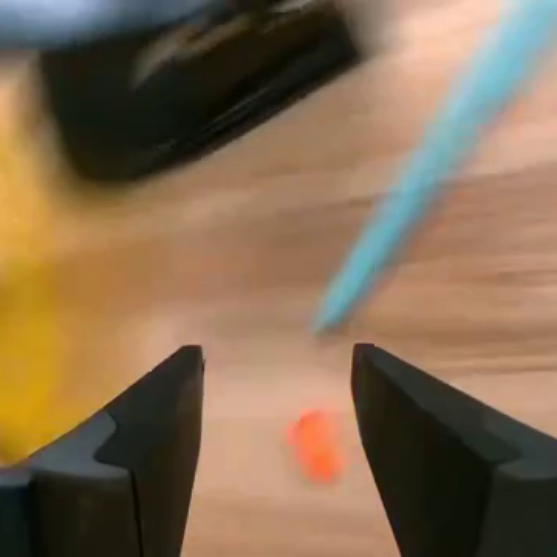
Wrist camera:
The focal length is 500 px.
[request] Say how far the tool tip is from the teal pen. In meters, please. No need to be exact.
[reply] The fingertips are 0.14 m from the teal pen.
